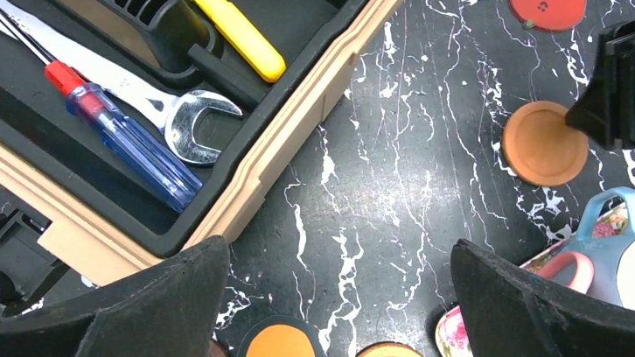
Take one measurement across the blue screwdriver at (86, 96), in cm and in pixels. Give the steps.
True size: about 2.2 cm
Edges: (71, 112), (97, 85)
Size in the image = sqrt((97 - 71)^2 + (112 - 85)^2) = 37 px
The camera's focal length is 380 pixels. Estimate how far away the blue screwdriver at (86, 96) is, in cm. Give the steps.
Depth = focal length * true size / size in the image = 380 * 2.2 / 37 = 22.6 cm
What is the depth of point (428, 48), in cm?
39.5
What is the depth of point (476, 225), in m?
0.376
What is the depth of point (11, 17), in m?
0.231
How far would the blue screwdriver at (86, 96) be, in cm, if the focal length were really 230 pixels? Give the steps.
Depth = focal length * true size / size in the image = 230 * 2.2 / 37 = 13.7 cm
